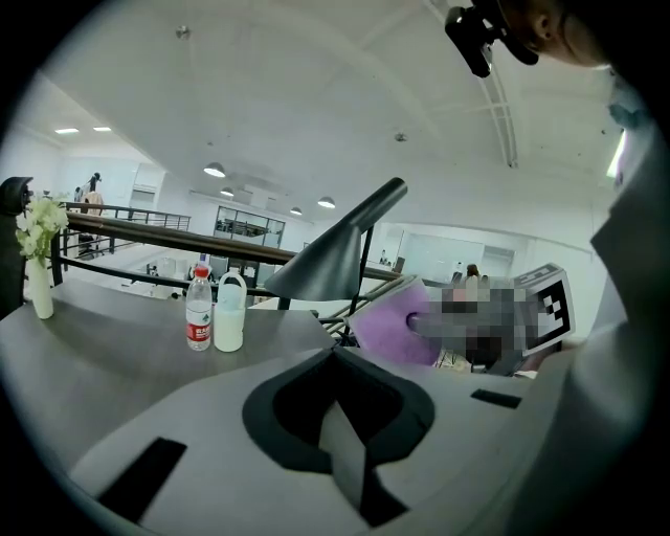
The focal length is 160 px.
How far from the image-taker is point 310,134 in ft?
8.938

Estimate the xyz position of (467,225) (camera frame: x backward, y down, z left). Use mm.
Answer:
(-2900, -963, -2977)

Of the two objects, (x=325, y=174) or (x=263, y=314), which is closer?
(x=263, y=314)

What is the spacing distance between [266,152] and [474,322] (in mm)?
4703

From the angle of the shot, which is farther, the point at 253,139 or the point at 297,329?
the point at 253,139

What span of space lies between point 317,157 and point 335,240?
4.188 metres

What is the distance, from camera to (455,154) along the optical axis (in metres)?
2.240

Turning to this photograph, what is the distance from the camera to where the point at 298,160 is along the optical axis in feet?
11.771

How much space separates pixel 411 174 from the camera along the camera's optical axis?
3165 mm

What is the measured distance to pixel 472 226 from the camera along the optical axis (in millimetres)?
2823

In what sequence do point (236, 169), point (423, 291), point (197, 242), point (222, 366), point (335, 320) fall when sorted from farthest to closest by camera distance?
point (236, 169), point (335, 320), point (197, 242), point (222, 366), point (423, 291)

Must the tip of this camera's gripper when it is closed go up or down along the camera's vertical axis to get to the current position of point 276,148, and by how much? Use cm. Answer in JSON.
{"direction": "up", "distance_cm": 294.2}

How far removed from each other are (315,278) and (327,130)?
12.026 ft

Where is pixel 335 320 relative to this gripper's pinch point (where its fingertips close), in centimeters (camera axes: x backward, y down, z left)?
(-98.8, 32.7, 1.0)

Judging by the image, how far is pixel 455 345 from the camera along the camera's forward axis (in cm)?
14.4

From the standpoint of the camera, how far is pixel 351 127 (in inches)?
95.45

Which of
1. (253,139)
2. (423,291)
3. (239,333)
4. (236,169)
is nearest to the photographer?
(423,291)

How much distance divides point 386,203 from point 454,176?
153.18 inches

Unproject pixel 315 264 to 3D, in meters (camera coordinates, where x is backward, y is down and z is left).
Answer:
(-0.219, -0.005, 0.028)

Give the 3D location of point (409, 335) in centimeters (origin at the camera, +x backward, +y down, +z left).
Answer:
(-19.7, 9.4, -10.2)

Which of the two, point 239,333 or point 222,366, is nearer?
point 222,366

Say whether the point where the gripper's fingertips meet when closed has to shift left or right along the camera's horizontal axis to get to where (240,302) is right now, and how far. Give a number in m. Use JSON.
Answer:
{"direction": "left", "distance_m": 0.252}

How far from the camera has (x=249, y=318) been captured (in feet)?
1.829

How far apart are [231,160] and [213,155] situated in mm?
542

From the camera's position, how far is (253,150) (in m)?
3.117

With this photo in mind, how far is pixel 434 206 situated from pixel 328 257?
13.763 feet

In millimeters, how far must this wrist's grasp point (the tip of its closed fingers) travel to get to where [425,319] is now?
121
